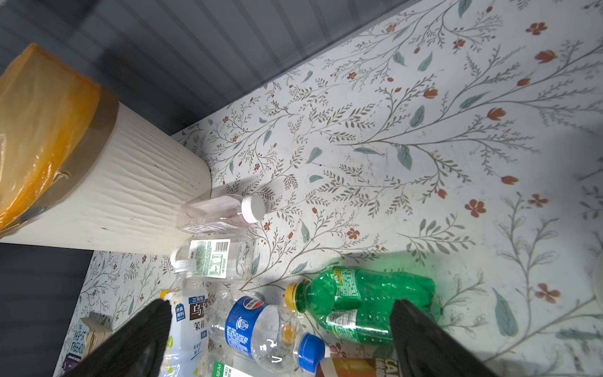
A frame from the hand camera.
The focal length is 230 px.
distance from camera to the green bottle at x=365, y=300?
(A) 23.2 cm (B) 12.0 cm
A
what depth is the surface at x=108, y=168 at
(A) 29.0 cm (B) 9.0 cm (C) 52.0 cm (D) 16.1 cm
A
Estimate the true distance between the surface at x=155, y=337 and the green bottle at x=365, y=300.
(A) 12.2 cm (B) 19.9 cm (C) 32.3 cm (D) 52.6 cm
B
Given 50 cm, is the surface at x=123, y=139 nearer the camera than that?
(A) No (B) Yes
B
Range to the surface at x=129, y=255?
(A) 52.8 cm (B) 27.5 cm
A
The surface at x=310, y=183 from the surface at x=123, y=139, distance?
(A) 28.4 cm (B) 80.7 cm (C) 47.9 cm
A
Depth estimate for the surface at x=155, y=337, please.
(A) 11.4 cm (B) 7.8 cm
B
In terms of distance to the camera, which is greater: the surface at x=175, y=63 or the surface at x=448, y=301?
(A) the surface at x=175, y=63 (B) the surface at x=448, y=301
A
